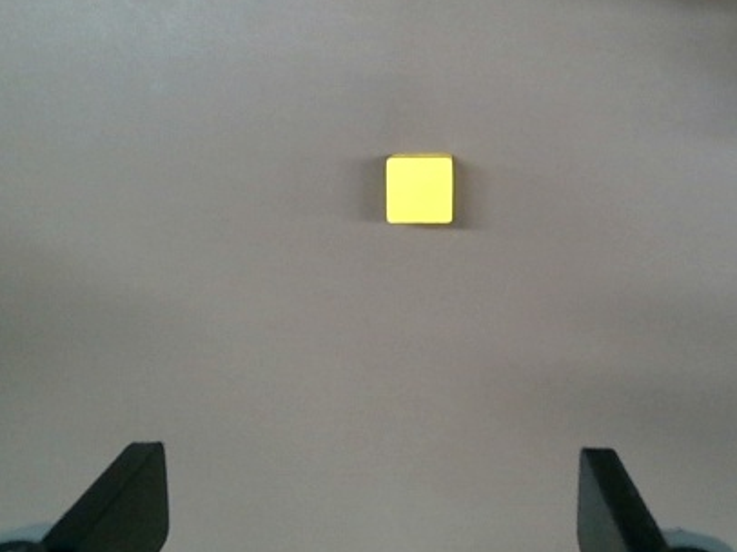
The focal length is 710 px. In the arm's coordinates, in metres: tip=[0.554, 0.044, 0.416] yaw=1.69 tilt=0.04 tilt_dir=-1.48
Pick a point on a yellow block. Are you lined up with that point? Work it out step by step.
Yellow block: at (418, 178)
Spot straight below the gripper: (430, 224)
Error right in the image ~ -0.006 m
Error up in the image ~ 0.040 m
Image right, in the arm's axes = (cos(yaw), sin(yaw)) = (cos(1.69), sin(1.69)) = (-0.119, 0.993)
Image up, in the arm's axes = (-sin(yaw), cos(yaw)) = (-0.993, -0.119)
Move = error right * image right + error up * image up = -0.006 * (-0.119, 0.993) + 0.040 * (-0.993, -0.119) = (-0.039, -0.011) m
Target = tip + move = (0.554, 0.044) + (-0.039, -0.011) = (0.515, 0.033) m
Distance to move = sqrt((-0.039)**2 + (-0.011)**2) = 0.041 m
Lined up (within 0.02 m)? 0.041 >= 0.02, so no
